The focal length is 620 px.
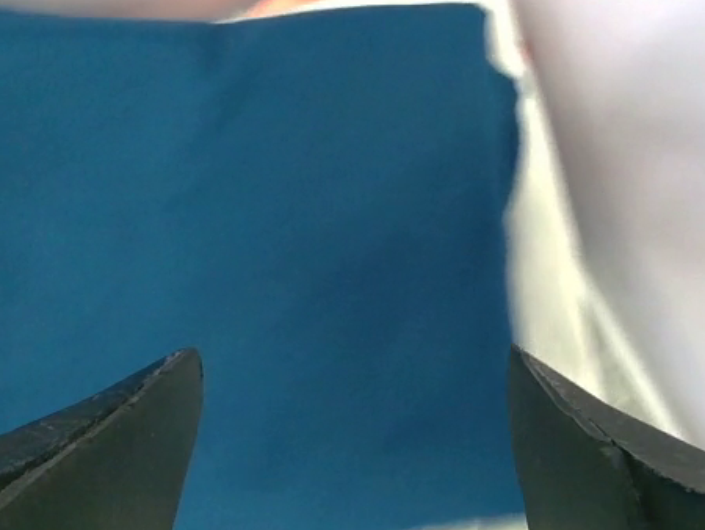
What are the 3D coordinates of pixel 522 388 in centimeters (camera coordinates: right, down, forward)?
(3.7, 2.6, 13.0)

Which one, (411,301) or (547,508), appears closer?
(547,508)

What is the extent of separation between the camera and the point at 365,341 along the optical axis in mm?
238

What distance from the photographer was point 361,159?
246mm

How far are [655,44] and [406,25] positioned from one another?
0.102 meters

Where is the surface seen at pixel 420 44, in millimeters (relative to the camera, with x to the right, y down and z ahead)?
(28, -91, 257)

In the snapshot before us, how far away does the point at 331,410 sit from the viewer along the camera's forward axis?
0.233 metres

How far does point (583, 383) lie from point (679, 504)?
0.210 meters

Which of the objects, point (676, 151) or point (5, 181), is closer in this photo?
point (5, 181)

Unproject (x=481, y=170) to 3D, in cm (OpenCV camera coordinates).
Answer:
(5.3, -3.8, 25.0)

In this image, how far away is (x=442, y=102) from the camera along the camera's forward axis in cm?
25.3

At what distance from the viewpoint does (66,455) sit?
0.086 meters

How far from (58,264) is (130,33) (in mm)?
95

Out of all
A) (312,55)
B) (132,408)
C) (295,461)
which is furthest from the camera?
(312,55)

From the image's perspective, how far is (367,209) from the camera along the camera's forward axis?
24.4 cm

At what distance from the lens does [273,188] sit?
24.2 centimetres

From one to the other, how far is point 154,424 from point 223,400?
0.381 feet

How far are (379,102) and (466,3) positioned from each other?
0.202ft

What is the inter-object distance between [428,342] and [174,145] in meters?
0.125

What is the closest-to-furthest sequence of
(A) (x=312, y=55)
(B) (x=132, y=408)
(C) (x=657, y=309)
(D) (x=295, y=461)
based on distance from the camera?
1. (B) (x=132, y=408)
2. (D) (x=295, y=461)
3. (A) (x=312, y=55)
4. (C) (x=657, y=309)

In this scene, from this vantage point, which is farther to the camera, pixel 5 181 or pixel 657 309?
pixel 657 309

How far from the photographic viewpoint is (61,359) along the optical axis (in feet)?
0.755

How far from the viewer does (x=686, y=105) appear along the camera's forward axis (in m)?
0.250
